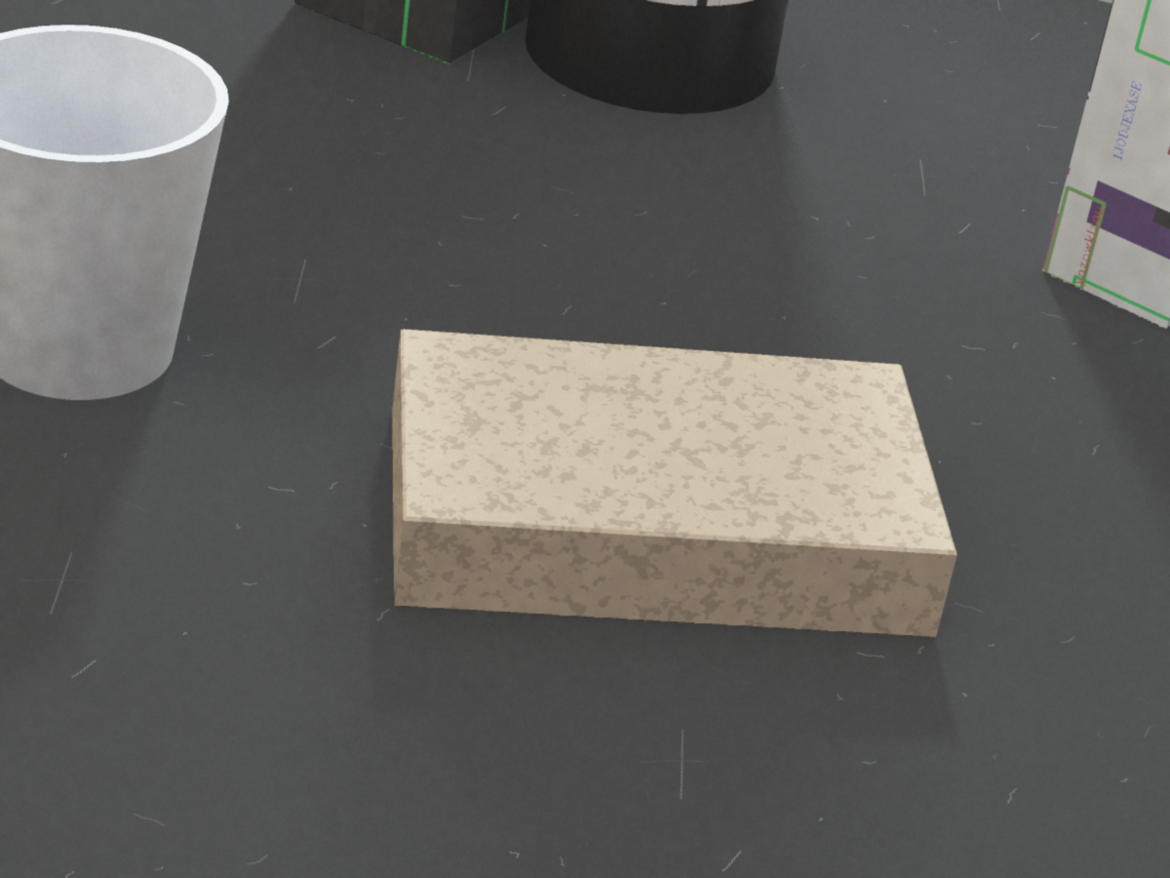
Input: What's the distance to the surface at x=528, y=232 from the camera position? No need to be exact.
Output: 815 mm, roughly.
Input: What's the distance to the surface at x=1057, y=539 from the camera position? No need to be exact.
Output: 716 mm, roughly.
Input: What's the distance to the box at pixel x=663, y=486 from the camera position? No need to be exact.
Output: 665 mm, roughly.
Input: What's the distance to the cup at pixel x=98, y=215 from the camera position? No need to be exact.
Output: 671 mm, roughly.
